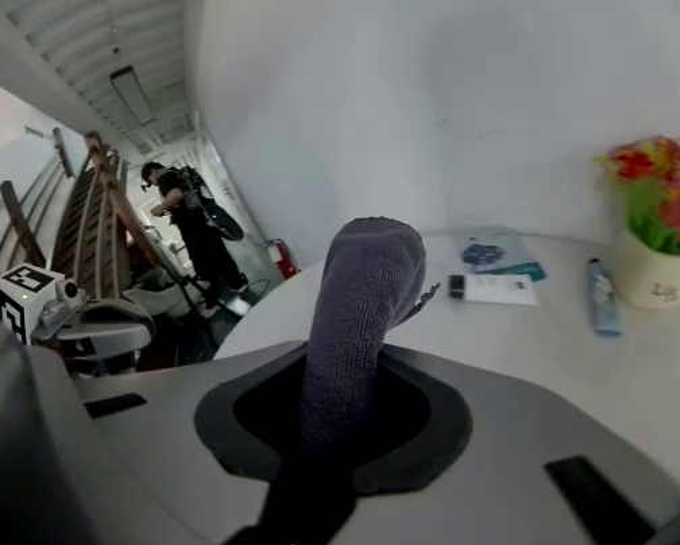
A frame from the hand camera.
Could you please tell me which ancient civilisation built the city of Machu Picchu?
Machu Picchu was built by the Inca civilisation.

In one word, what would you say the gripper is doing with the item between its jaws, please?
Holding

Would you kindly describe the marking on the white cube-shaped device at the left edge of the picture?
Black-and-white square marker patterns

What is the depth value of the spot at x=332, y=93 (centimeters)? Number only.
40.9

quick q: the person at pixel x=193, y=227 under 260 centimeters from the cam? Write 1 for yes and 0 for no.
1

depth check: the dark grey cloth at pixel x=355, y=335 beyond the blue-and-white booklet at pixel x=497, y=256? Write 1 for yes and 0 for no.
0

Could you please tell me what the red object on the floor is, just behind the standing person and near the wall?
A fire extinguisher

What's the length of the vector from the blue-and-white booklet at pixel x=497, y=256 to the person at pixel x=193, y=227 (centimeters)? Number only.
214.0

